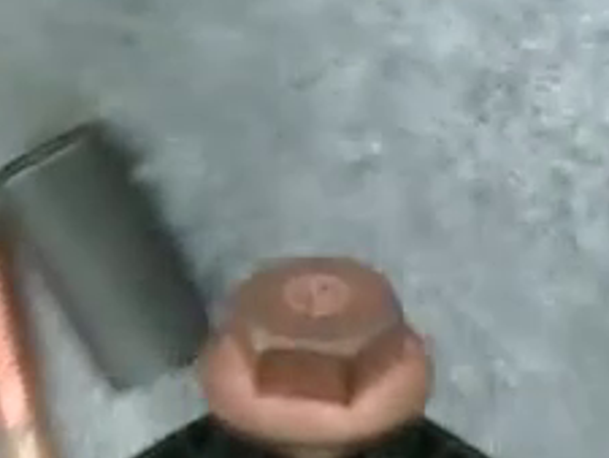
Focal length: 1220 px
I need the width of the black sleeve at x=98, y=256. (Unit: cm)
1.8 cm.
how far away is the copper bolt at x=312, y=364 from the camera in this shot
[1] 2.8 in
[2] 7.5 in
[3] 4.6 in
3
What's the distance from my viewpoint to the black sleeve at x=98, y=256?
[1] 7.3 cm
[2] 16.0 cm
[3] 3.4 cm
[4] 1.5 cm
2
